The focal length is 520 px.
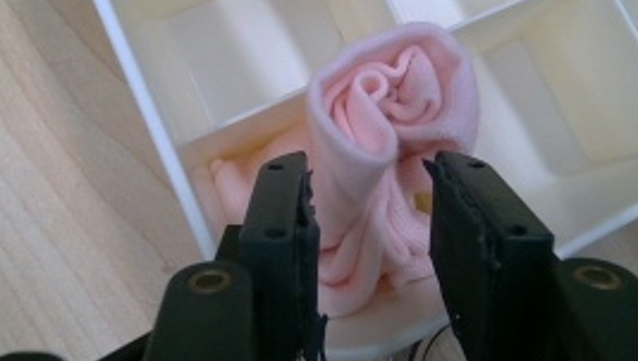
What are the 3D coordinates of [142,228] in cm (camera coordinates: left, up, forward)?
(5.8, -1.6, 17.3)

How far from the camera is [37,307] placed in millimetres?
167

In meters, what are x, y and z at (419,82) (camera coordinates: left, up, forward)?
(-0.025, 0.024, 0.126)

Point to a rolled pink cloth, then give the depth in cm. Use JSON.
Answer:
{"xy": [395, 99], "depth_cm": 12.9}

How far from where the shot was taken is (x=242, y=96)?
179mm

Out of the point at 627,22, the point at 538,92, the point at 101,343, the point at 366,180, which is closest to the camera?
the point at 366,180

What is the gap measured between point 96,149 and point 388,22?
0.344ft

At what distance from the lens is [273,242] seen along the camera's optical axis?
0.072 meters

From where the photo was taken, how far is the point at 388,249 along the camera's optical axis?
128mm

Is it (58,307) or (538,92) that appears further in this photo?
(538,92)

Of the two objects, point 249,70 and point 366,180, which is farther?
point 249,70

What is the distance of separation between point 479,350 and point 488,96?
131mm

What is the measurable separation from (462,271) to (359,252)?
0.048 metres

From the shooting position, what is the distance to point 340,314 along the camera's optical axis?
0.428ft

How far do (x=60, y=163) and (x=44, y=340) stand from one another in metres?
0.057

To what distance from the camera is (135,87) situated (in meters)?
0.101

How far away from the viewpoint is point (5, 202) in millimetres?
171

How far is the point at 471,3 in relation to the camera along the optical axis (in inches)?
7.56

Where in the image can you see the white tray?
(118, 3)
